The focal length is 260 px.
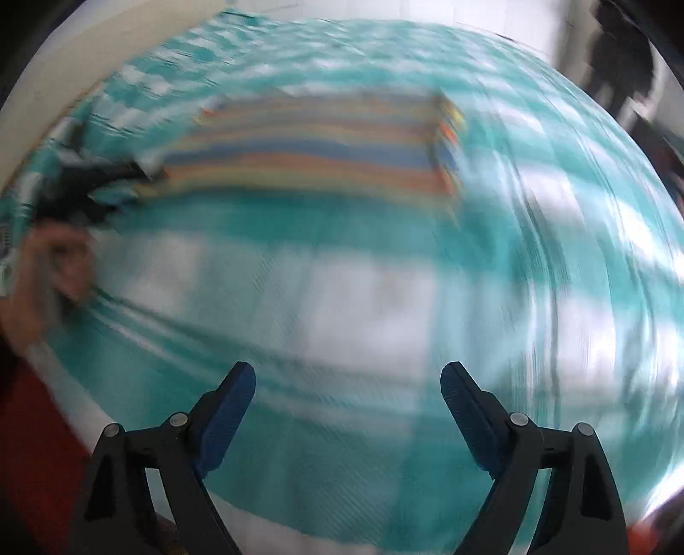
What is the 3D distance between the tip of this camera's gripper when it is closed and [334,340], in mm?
31

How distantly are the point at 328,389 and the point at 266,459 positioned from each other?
0.057 metres

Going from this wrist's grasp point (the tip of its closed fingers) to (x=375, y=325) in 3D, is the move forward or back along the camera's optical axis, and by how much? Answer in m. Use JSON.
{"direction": "forward", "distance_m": 0.032}

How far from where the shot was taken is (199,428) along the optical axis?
62 mm

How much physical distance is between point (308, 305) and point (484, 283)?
120mm

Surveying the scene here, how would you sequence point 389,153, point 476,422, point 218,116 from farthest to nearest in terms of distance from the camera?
point 218,116
point 389,153
point 476,422

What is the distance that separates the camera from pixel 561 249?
0.170 metres

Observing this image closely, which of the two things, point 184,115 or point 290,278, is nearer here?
point 290,278

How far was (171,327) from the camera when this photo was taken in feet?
0.552

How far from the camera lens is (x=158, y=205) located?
9.42 inches

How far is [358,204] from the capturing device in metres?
0.206

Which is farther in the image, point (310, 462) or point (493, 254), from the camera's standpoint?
point (493, 254)

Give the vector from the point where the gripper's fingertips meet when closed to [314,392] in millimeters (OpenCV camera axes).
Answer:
(-18, 22, 13)

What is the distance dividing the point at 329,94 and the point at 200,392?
1.387 ft

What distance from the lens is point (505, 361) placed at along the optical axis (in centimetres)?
13.6

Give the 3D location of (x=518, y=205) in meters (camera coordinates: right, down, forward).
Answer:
(0.165, -0.083, 0.200)

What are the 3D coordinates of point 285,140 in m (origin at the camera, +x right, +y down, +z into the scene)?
(-0.070, -0.178, 0.266)

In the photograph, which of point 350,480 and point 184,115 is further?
point 184,115

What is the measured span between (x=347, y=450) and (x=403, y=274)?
11.7 centimetres

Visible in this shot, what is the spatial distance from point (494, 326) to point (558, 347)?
0.056m

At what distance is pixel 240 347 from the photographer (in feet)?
0.521

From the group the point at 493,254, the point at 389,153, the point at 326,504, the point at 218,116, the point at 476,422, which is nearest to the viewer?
the point at 476,422

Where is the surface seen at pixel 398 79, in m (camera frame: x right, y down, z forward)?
(0.092, -0.369, 0.336)

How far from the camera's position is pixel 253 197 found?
222 millimetres

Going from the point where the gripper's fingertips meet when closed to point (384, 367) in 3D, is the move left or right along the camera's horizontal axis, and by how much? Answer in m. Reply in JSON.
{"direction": "right", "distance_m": 0.022}

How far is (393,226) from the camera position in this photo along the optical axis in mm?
194

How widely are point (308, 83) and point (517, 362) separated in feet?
1.649
